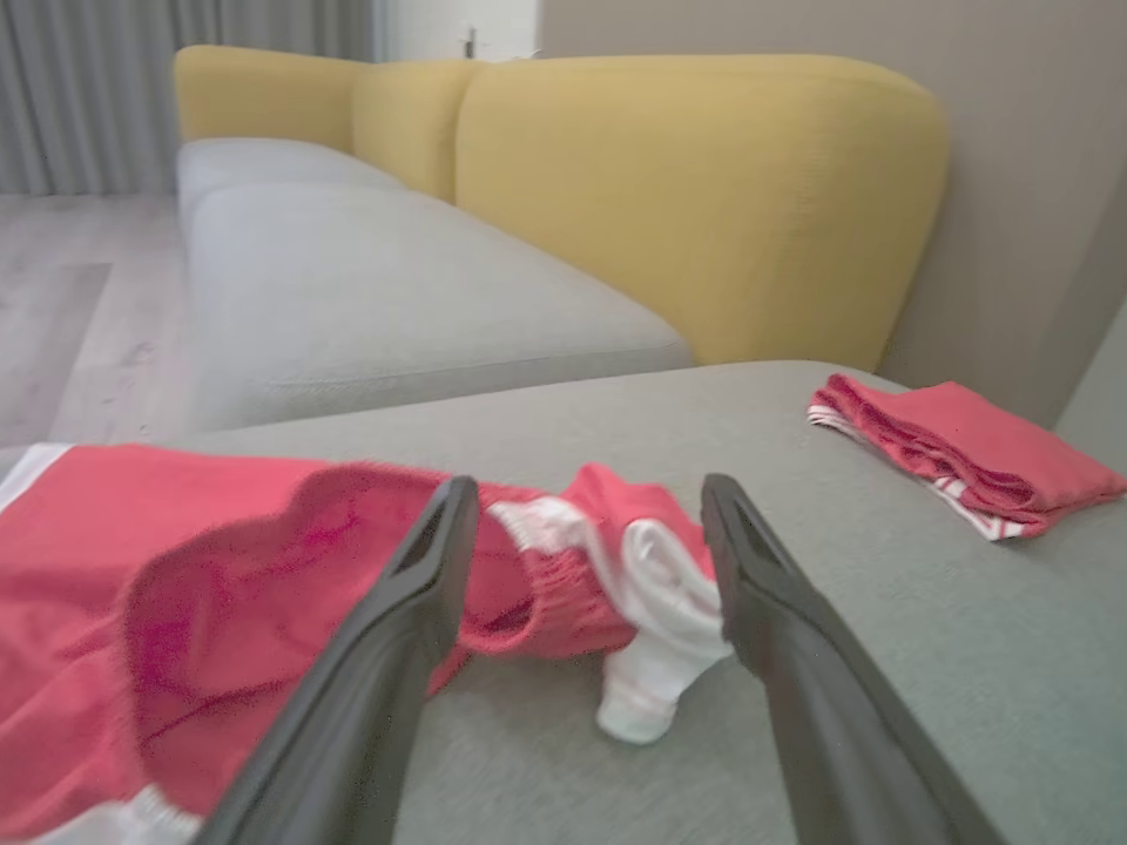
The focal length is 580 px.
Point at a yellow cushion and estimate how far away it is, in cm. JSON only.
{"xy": [723, 177], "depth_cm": 72.4}
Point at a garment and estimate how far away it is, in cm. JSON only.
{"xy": [119, 612], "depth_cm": 15.2}
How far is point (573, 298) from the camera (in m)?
0.756
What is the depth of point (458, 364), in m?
0.585
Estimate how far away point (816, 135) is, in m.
0.641
